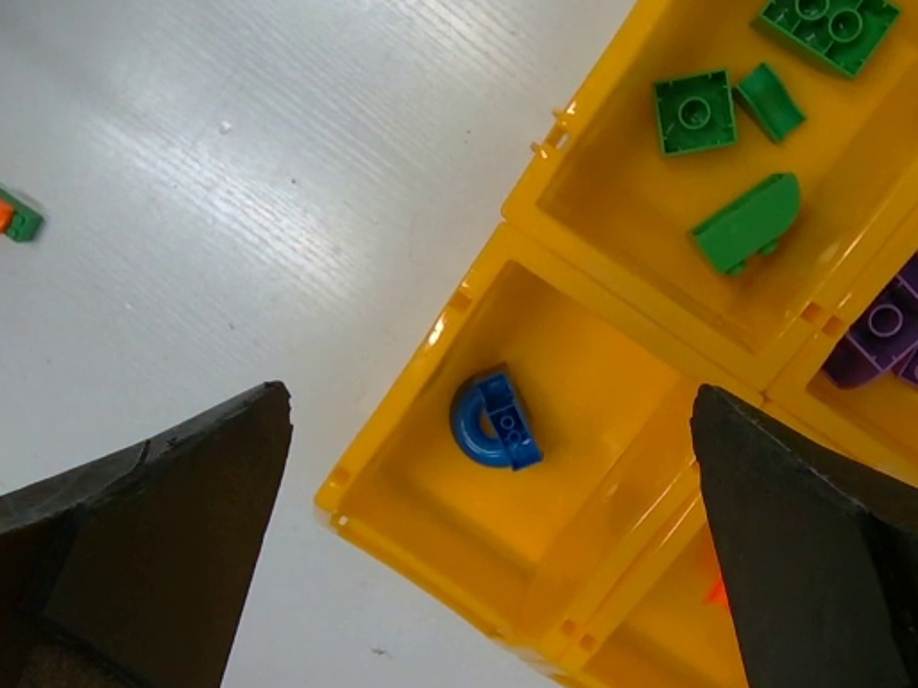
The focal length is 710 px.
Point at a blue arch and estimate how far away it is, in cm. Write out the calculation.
Pixel: (496, 421)
Opposite edges: (472, 378), (507, 468)
Size in the image = √((507 - 472)² + (468 - 378)²) = 97 px
Real size ≈ 4.7 cm
Depth = focal length × real size / size in the image = 710 × 4.7 / 97 = 34.4 cm
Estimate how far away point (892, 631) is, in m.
0.07
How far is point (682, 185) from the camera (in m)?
0.32
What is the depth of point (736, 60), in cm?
30.6
